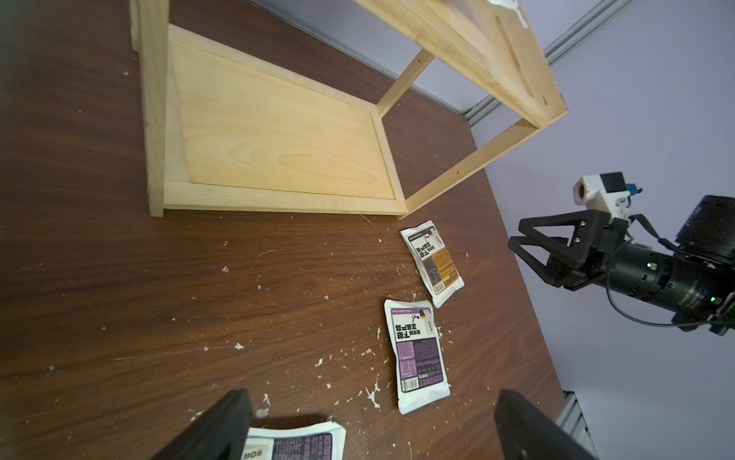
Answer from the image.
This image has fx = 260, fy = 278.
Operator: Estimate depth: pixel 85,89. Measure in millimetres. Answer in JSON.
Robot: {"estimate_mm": 216}
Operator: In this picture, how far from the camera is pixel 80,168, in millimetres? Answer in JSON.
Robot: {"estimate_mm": 199}
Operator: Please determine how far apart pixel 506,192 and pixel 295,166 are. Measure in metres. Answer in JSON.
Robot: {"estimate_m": 0.597}
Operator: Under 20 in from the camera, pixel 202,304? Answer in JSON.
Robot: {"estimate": true}
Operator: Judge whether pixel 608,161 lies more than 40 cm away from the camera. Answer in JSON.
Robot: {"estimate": true}
